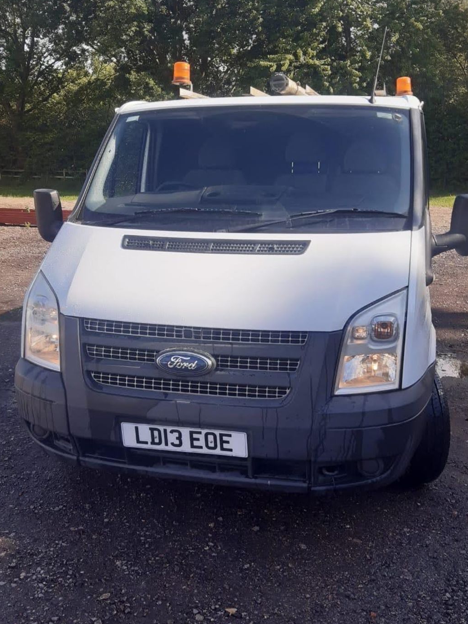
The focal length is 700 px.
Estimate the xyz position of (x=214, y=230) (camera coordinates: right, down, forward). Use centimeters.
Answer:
(-10, -42, 356)

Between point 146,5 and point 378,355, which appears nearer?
point 378,355

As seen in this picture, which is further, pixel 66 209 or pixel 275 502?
pixel 66 209

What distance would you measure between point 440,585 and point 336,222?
1.77 metres

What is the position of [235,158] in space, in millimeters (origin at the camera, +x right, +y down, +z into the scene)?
(7, -923, 4175)

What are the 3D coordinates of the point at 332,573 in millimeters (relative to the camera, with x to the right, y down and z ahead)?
(441, 1178, 3184)

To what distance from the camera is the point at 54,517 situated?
11.8 feet

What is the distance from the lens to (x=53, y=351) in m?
3.31

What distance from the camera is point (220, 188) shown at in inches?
159

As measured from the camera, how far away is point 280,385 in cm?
301

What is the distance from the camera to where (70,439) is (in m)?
3.29

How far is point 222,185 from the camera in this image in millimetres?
4057

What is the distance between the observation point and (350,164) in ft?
13.2

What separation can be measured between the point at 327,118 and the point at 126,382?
212cm

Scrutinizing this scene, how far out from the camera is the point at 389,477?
3.23 meters

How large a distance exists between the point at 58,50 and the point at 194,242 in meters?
33.0

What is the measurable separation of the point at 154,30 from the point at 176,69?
1080 inches

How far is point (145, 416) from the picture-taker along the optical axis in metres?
3.11

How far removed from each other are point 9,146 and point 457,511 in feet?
114

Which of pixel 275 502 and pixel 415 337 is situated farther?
pixel 275 502

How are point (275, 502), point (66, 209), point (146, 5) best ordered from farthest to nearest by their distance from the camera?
point (146, 5)
point (66, 209)
point (275, 502)

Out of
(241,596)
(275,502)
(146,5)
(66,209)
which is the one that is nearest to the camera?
(241,596)

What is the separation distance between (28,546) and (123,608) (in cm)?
68
